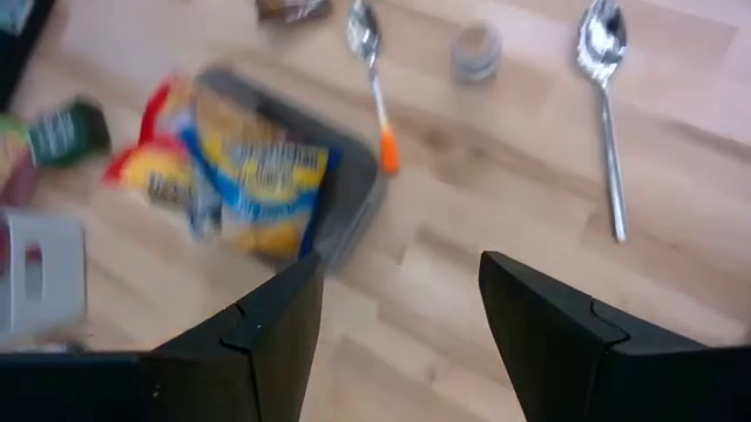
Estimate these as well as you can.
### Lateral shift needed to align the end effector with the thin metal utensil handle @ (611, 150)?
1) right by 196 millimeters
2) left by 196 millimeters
1)

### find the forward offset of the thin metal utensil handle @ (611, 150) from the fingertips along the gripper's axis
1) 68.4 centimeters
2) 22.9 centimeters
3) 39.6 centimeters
2)

